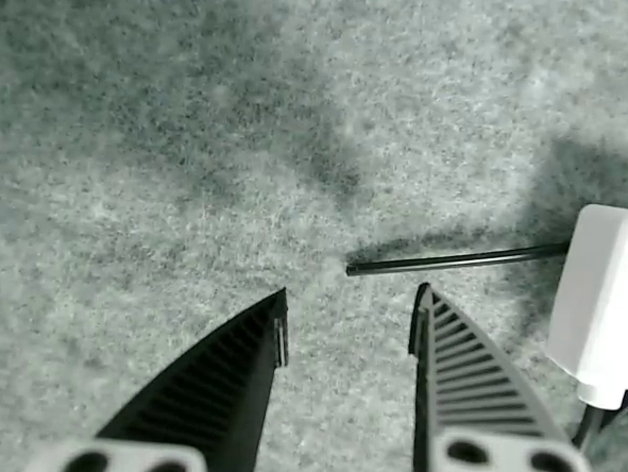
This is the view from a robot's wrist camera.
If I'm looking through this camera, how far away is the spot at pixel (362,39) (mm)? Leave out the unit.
130

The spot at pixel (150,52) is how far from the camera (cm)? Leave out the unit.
13.1

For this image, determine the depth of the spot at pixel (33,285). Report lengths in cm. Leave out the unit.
15.1

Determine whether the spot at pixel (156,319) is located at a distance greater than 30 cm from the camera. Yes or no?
no

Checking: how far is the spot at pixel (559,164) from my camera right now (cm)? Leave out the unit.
14.2

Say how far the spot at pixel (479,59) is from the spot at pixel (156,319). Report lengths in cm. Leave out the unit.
12.4

